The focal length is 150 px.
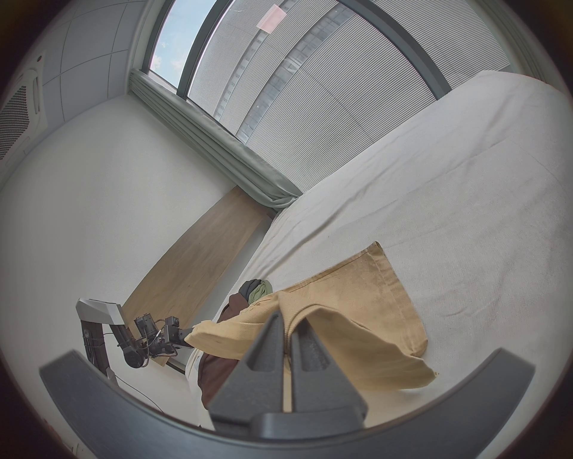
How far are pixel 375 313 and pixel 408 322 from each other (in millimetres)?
60

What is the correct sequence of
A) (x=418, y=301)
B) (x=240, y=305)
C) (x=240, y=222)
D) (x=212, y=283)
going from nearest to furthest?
1. (x=418, y=301)
2. (x=240, y=305)
3. (x=212, y=283)
4. (x=240, y=222)

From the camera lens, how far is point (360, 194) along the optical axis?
519 millimetres

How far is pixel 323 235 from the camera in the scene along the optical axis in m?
0.534

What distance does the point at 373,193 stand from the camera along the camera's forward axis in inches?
17.95

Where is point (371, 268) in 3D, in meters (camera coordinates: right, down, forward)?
(0.172, 0.077, 0.282)

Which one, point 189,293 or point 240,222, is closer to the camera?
point 189,293

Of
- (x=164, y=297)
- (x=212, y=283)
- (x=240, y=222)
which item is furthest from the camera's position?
(x=240, y=222)

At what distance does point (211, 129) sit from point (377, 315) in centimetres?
151.9

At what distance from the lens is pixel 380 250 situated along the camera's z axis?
284mm

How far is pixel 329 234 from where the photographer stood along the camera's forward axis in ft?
1.666

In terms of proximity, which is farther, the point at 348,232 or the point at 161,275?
the point at 161,275

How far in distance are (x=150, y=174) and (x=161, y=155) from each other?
239 millimetres

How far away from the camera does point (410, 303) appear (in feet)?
0.578

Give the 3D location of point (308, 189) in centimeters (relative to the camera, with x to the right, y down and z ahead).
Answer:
(19.9, -35.4, 132.4)

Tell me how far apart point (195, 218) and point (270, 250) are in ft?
2.181

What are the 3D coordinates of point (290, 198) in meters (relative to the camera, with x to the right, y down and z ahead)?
(0.045, -0.281, 1.341)

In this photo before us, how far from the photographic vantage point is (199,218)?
107.4cm

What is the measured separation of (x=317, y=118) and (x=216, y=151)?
857mm

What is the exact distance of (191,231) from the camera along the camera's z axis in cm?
100.7

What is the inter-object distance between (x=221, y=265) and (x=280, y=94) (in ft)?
4.239

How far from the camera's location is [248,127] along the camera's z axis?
1.130m

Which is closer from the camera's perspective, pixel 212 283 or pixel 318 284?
pixel 318 284
